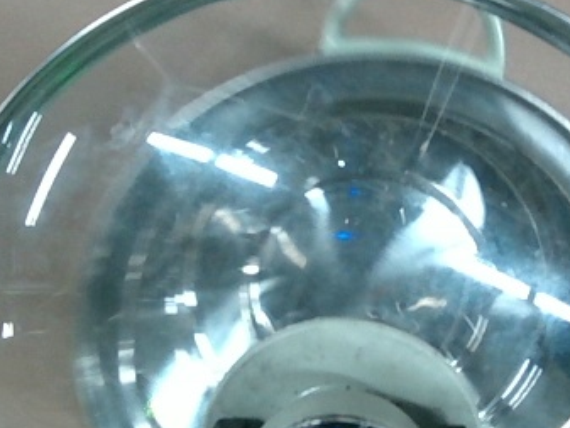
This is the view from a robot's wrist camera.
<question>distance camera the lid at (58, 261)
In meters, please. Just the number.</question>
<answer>0.232</answer>
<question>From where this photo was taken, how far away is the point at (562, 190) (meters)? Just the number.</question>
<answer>0.213</answer>
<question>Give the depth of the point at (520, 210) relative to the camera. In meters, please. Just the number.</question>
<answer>0.224</answer>
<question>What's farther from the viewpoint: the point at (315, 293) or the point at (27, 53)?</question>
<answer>point at (27, 53)</answer>
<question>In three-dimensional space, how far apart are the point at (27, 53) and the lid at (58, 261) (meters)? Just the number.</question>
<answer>0.197</answer>
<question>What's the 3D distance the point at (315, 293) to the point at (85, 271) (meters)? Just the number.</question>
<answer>0.083</answer>
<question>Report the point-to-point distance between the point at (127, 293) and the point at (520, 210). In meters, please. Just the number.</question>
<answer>0.142</answer>
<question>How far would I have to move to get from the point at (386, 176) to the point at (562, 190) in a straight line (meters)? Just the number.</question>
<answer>0.064</answer>
